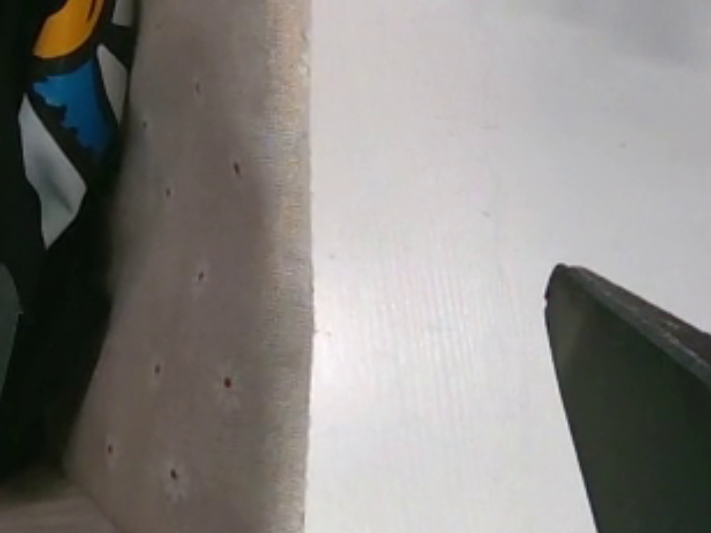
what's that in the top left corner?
it's something black with orange, blue and white patches on it, maybe fabric or a bag.
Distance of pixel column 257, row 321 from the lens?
Depth: 19.1 cm.
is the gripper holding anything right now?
no, it doesn't look like it's holding anything.
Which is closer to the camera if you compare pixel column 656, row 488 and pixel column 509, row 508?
The closer one is pixel column 656, row 488.
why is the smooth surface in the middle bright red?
it isn't red, it's white.
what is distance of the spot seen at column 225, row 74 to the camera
It's about 20.5 cm away.
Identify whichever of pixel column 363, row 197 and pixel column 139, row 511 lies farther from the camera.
Pixel column 363, row 197 sits farther back.
